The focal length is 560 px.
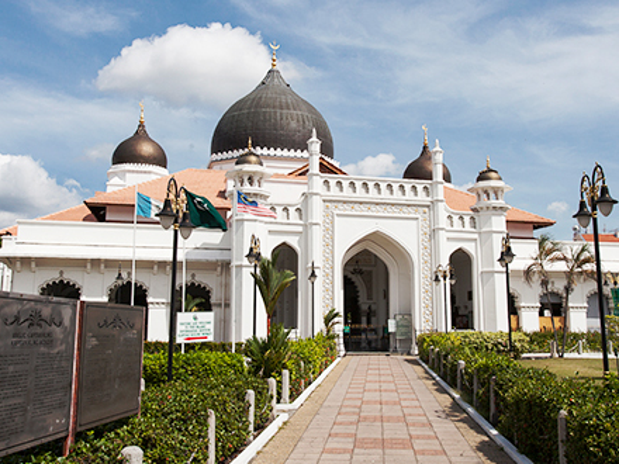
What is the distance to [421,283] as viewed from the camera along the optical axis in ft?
78.8

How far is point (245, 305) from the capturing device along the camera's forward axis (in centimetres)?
2190

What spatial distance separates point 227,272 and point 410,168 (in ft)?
47.1

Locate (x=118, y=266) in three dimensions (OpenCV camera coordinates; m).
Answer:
(-8.02, 1.45, 23.83)

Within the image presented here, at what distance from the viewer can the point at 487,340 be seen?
20327 millimetres

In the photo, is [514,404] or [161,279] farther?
[161,279]

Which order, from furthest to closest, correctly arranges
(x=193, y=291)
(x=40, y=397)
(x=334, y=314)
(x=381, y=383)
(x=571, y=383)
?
(x=193, y=291), (x=334, y=314), (x=381, y=383), (x=571, y=383), (x=40, y=397)

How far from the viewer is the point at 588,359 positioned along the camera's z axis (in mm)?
20131

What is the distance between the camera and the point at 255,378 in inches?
372

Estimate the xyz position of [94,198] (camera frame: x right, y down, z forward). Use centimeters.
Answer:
(-972, -150, 2568)

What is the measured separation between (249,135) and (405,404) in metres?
20.9

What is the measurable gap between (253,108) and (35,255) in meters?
13.4

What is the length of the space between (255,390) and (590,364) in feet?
43.2

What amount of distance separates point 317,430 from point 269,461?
1901mm

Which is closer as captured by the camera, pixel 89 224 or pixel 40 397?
pixel 40 397

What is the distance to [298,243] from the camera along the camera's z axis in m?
23.4

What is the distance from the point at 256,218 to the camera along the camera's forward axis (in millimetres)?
22691

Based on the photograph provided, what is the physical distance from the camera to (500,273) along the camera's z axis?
80.2ft

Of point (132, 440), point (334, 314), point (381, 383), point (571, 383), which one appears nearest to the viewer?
point (132, 440)

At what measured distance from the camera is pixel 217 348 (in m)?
18.1

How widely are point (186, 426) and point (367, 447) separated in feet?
9.65

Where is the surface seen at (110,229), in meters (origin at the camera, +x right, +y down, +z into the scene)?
(-8.47, -0.09, 24.10)

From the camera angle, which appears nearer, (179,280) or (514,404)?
(514,404)
